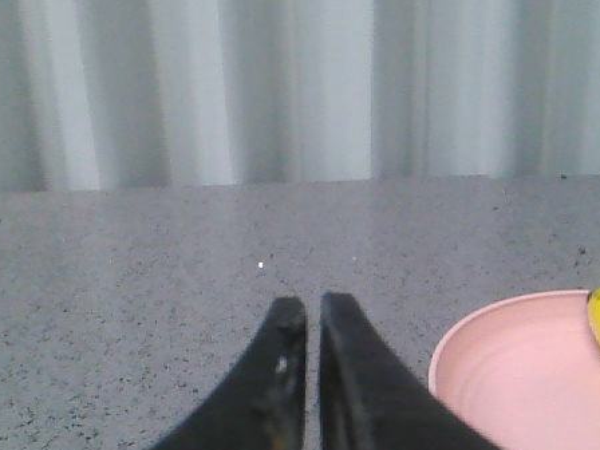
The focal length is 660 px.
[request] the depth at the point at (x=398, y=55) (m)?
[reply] 0.677 metres
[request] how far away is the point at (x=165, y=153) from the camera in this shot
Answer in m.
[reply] 0.717 metres
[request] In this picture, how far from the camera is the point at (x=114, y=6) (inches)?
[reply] 25.7 inches
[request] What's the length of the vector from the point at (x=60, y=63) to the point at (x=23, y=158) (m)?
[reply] 0.113 metres
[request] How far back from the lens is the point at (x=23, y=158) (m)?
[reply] 0.709 metres
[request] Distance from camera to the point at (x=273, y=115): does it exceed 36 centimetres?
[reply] yep
